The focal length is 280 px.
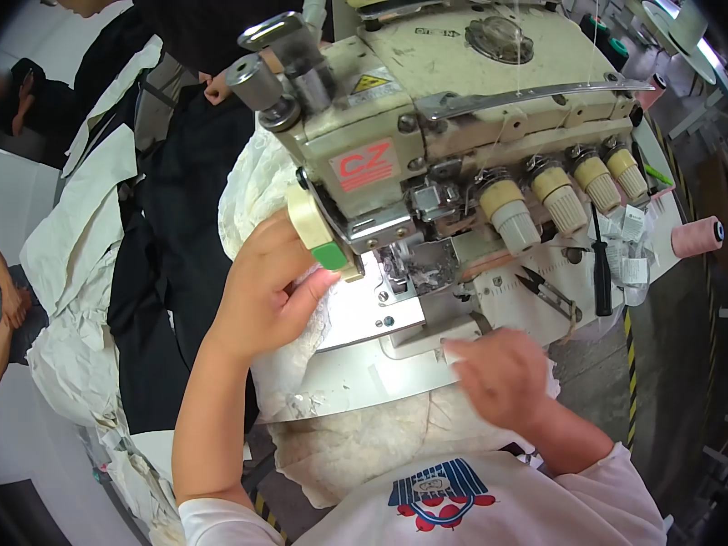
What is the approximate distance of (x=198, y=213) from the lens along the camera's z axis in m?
0.330

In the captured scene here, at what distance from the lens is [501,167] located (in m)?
0.120

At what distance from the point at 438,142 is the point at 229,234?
213 millimetres

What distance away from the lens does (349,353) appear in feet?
1.024

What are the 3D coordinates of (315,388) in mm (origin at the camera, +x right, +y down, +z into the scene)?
(-58, 139, 314)

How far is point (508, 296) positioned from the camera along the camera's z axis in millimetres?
281

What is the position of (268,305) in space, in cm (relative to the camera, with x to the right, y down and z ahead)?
(-6.4, 2.2, 17.9)

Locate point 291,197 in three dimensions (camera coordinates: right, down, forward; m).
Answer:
(-0.033, -0.034, 0.120)

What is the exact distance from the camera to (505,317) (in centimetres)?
27.9

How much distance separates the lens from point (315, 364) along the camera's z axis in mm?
317

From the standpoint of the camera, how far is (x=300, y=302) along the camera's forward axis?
197 millimetres

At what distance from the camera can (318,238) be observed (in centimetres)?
12.5

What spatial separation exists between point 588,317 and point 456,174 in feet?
0.925

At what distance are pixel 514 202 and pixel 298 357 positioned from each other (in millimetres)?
200

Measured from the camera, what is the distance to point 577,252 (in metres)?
0.267

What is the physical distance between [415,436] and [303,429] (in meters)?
0.183

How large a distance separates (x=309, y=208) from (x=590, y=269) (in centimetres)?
33.4
